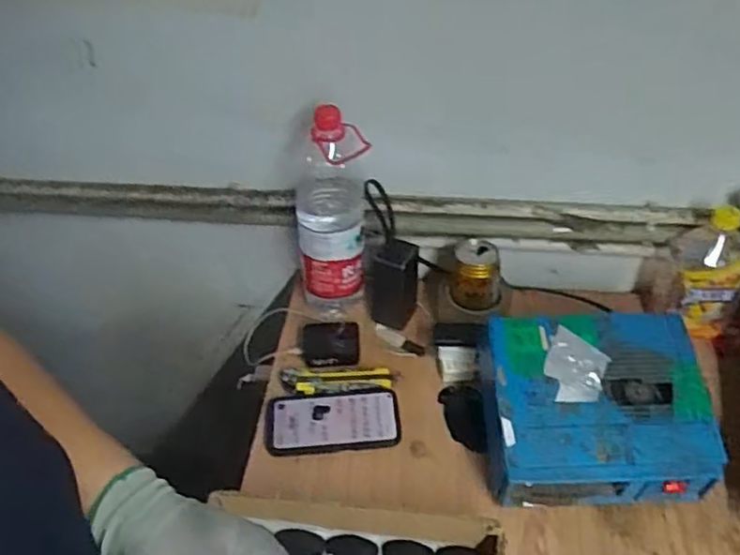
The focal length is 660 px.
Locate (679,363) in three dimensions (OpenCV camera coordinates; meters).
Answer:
(0.349, 0.097, 0.738)

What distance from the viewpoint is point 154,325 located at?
1154 millimetres

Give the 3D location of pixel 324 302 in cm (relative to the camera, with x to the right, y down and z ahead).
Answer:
(-6.6, 3.6, 94.5)

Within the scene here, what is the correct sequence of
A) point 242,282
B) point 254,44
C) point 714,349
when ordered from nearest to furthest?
1. point 254,44
2. point 714,349
3. point 242,282

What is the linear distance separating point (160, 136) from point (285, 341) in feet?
1.07

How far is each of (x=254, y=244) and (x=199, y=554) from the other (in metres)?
0.64

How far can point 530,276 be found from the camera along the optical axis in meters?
1.02

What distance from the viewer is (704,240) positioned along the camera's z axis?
2.888 ft

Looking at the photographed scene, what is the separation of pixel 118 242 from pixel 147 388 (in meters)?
0.37

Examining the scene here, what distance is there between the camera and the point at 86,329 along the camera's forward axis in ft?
3.77

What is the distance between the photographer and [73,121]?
874 millimetres

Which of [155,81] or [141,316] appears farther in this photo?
[141,316]

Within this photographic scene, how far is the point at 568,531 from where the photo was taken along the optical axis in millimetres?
730

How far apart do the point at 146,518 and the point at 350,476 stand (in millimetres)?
414

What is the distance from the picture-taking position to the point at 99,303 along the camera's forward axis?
1108 millimetres

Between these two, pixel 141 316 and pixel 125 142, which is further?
pixel 141 316

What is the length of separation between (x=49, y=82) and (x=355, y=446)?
0.60 metres

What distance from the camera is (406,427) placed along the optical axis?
82.0cm

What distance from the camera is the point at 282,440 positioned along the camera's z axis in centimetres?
80.4

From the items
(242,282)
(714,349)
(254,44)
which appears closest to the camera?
(254,44)

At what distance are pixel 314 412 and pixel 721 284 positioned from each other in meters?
0.54

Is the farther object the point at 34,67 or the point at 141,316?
the point at 141,316

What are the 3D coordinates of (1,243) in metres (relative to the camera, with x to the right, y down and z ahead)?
(-0.555, -0.052, 0.988)
